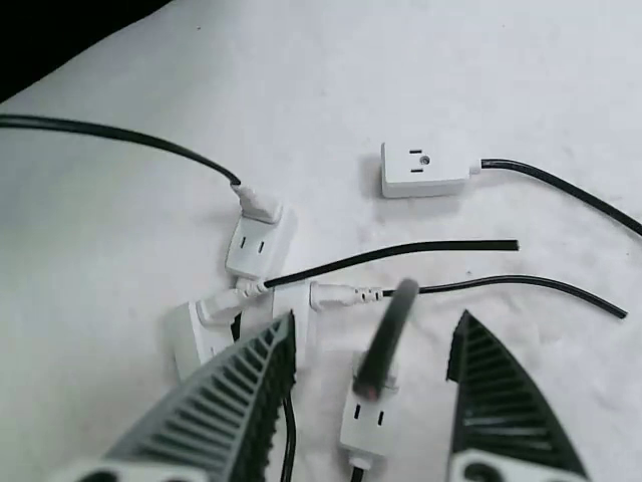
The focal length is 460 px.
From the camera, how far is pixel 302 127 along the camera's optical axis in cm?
26.8

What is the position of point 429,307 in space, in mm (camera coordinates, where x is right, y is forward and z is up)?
(62, 238, -38)

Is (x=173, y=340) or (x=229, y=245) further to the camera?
(x=229, y=245)

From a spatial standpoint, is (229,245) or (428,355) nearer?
(428,355)

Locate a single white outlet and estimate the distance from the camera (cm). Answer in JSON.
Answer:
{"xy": [426, 171], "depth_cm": 24.8}

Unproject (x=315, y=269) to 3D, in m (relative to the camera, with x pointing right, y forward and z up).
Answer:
(0.003, 0.241, -0.018)

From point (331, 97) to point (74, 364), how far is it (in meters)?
0.214

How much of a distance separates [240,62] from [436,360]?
209 mm

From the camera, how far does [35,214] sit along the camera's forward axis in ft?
0.956

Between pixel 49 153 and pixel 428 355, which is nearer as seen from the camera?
pixel 428 355

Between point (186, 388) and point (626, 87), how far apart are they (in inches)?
10.83

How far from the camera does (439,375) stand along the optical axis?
0.754ft

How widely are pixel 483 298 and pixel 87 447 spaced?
0.743ft

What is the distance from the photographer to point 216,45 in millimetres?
291

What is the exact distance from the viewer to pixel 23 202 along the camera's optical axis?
0.295 metres

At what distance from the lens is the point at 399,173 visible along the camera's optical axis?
24.9cm

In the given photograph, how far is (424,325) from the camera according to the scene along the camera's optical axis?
0.774 feet

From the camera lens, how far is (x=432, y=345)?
233 millimetres
